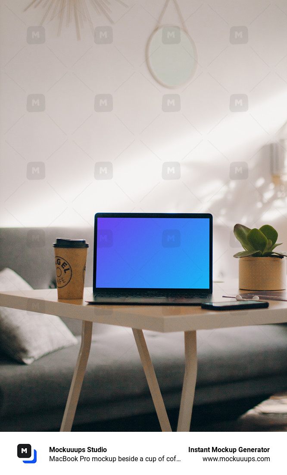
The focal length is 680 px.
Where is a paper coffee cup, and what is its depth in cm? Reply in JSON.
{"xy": [70, 267], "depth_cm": 162.7}
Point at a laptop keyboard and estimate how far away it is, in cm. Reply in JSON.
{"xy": [151, 295], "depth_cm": 169.0}
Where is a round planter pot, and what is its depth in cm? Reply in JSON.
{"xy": [262, 273], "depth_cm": 188.6}
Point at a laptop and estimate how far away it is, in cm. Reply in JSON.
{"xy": [152, 258], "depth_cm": 181.9}
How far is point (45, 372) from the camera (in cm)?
225.5
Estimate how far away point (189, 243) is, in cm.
182.9
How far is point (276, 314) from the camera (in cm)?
145.9
